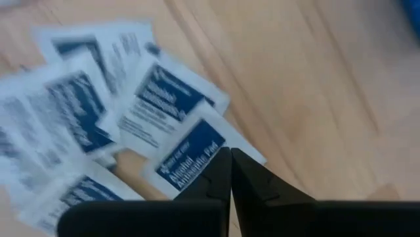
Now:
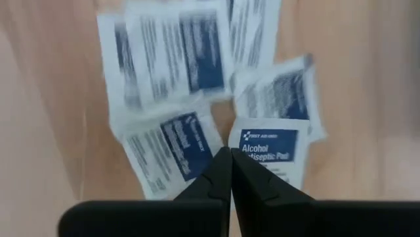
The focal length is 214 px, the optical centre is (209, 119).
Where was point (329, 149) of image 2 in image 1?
[298, 109]
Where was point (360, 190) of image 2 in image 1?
[352, 137]
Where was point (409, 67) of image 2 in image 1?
out of view
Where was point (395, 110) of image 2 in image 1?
[355, 41]
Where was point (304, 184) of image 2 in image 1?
[287, 154]
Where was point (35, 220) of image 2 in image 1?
out of view
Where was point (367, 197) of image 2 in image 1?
[362, 141]
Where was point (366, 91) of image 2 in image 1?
[313, 35]
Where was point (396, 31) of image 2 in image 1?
out of view
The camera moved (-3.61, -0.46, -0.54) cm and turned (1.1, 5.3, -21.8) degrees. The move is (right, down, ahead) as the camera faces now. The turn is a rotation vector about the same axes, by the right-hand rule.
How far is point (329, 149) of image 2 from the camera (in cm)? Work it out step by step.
Match in image 1: (298, 109)
Lens distortion: small
Without the rotation = (298, 109) rotated by (-1.1, -5.3, 21.8) degrees = (273, 142)
Disparity in x = 273 - 329 = -56 px
Pixels from centre = 273 - 209 = 64 px
Depth = (focal length · move right - pixels from centre · move ahead) / disparity = (214 · (-3.61) - 64 · (-0.54)) / (-56) = (-772.54 - (-34.56)) / (-56) = -737.98 / (-56) = 13.2 cm
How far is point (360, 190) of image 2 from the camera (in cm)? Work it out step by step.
Match in image 1: (352, 137)
Lens distortion: small
Without the rotation = (352, 137) rotated by (-1.1, -5.3, 21.8) degrees = (309, 186)
Disparity in x = 309 - 360 = -51 px
Pixels from centre = 309 - 209 = 100 px
Depth = (focal length · move right - pixels from centre · move ahead) / disparity = (214 · (-3.61) - 100 · (-0.54)) / (-51) = (-772.54 - (-54)) / (-51) = -718.54 / (-51) = 14.1 cm
